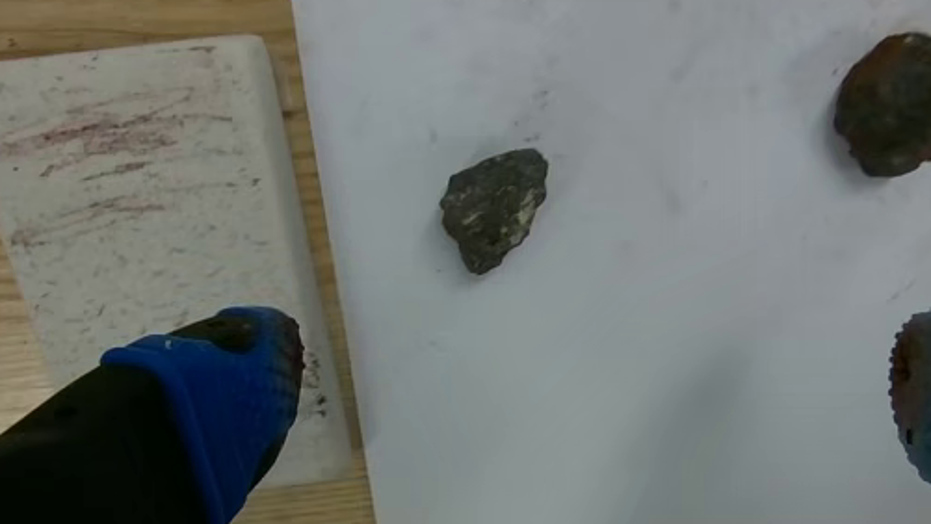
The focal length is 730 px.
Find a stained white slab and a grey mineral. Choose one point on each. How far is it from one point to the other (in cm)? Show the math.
Stained white slab: at (134, 170), depth: about 14.7 cm
Grey mineral: at (489, 203), depth: about 14.7 cm
Offset in the image plane: about 7.3 cm
Depth offset = 14.7 - 14.7 = 0.0 cm
Total distance = sqrt(offset in the image plane^2 + depth offset^2) = sqrt(7.3^2 + 0.0^2) = 7.3 cm
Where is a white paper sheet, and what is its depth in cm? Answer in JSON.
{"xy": [634, 454], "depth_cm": 18.7}
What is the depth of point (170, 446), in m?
0.083
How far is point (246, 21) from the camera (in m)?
0.151
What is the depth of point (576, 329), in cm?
17.6
